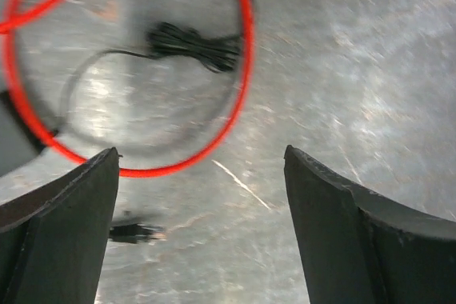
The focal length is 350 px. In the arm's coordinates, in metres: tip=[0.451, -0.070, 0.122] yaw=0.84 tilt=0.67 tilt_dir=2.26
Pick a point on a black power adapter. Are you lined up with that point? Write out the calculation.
Black power adapter: pixel (6, 144)
Where the gripper would land if lowered straight down: (184, 106)
Offset right in the picture ~ -0.119 m
Offset up in the picture ~ -0.020 m
Picture right, in the arm's axes = (cos(yaw), sin(yaw)) = (cos(0.84), sin(0.84)) = (0.667, 0.745)
Picture up, in the arm's axes = (-sin(yaw), cos(yaw)) = (-0.745, 0.667)
Move = offset right * picture right + offset up * picture up = -0.119 * (0.667, 0.745) + (-0.020) * (-0.745, 0.667) = (-0.064, -0.102) m
New position = tip + move = (0.451, -0.070) + (-0.064, -0.102) = (0.387, -0.172) m
Distance to move = sqrt((-0.064)**2 + (-0.102)**2) = 0.120 m
Lined up (within 0.02 m)? 0.120 >= 0.02, so no
